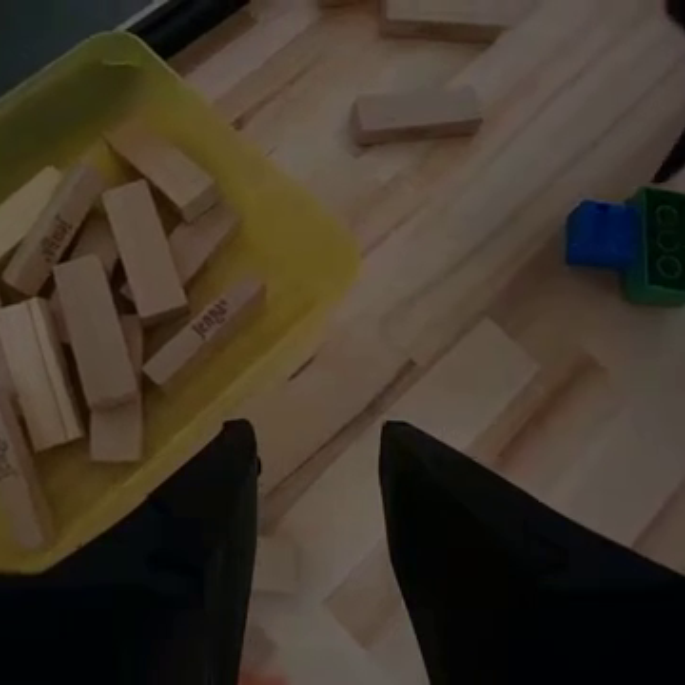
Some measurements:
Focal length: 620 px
Input: Which way should a virtual pan shift the view, right or left, so that the small blue brick @ (604, 225) drifts toward the edge?
Output: left
Input: Suppose the picture is rotated 270 degrees clockwise. Is the green brick @ (665, 274) then in the top or bottom half?
Output: top
Input: If a right-to-left scan line sweeps across the photo, does it pass the gripper after or before the green brick @ (665, 274)?
Output: after
